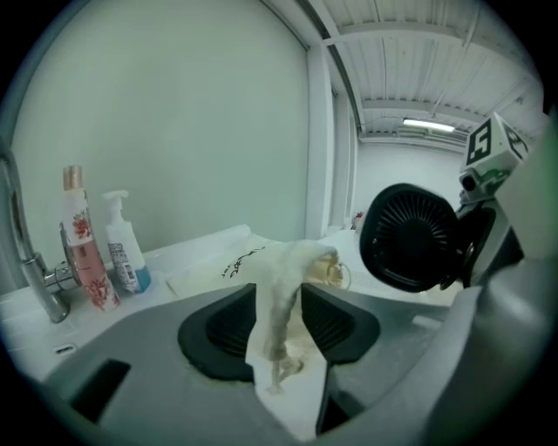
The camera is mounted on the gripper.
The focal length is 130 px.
The z-distance from the camera to point x=328, y=201 is 113.7 centimetres.
The distance from the camera to point x=237, y=174 comes out to 51.5 centimetres.
The segment joining point x=331, y=220 and point x=237, y=174 has a length of 176.2 centimetres.
Along the camera's viewing axis, point x=194, y=111 is 31.3 centimetres out.
Looking at point x=187, y=163 and point x=214, y=229, what sits nearer the lens is point x=187, y=163.
